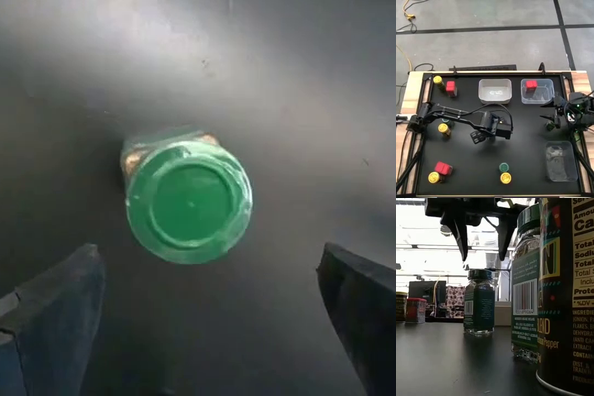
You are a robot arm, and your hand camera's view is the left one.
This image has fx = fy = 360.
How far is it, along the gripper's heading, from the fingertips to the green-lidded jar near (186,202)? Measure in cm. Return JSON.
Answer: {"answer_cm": 1.8}
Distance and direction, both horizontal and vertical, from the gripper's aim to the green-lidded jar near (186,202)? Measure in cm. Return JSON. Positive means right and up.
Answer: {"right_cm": -0.7, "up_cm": 1.3}
